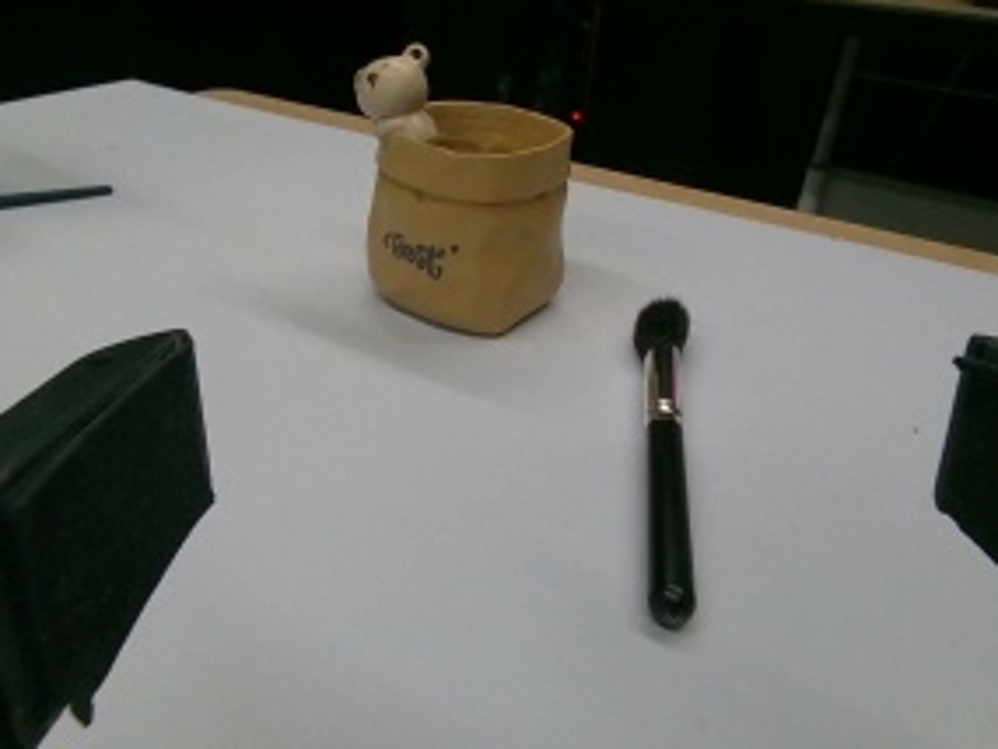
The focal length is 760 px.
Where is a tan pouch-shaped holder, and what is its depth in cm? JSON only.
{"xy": [463, 250], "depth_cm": 29.1}
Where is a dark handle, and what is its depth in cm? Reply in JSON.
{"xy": [670, 565], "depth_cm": 19.3}
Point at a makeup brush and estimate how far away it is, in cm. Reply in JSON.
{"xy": [660, 330], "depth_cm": 29.0}
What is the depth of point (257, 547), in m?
0.21
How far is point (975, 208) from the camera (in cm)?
149.9
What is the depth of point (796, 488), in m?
0.24
